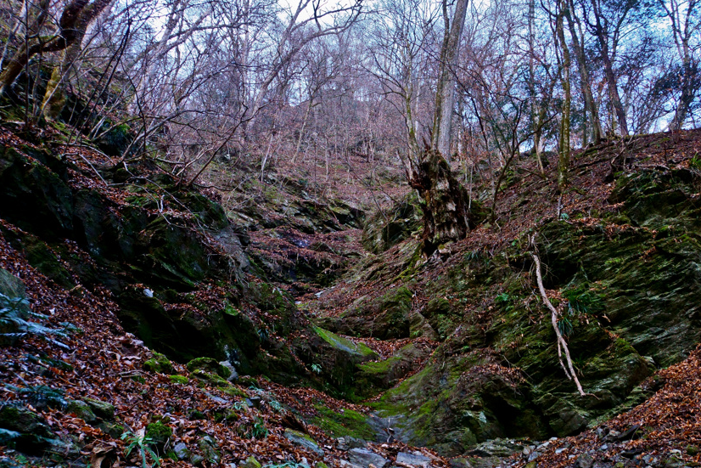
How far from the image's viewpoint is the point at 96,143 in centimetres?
883

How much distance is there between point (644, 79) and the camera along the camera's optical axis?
15561 mm

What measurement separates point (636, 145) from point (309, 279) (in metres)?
12.4

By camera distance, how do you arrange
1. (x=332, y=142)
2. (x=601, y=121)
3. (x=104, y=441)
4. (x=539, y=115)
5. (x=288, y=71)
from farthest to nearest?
1. (x=332, y=142)
2. (x=288, y=71)
3. (x=601, y=121)
4. (x=539, y=115)
5. (x=104, y=441)

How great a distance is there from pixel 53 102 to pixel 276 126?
14281 mm

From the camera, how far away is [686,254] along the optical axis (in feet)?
22.7

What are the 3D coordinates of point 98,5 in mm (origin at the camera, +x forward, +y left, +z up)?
(8071, 4497, 4090)

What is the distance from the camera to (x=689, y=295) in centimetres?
650

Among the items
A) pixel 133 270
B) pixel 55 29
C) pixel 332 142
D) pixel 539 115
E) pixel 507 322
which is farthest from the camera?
pixel 332 142

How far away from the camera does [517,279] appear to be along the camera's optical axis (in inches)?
359

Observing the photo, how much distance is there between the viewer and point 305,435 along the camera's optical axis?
5.54m

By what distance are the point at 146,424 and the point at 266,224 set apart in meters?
15.3

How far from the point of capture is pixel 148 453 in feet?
10.6

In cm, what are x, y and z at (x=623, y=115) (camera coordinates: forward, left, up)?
(1490, -966, 421)

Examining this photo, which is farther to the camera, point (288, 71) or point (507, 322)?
point (288, 71)

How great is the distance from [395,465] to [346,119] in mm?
26286

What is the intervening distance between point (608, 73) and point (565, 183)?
19.5 ft

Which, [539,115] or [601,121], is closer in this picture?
[539,115]

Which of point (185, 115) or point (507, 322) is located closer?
point (507, 322)

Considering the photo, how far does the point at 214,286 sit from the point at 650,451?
660cm

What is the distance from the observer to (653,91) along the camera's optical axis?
15.2 m

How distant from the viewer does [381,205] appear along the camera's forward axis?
21023 millimetres

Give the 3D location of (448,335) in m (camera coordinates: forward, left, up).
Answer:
(9.56, -2.17, -2.22)
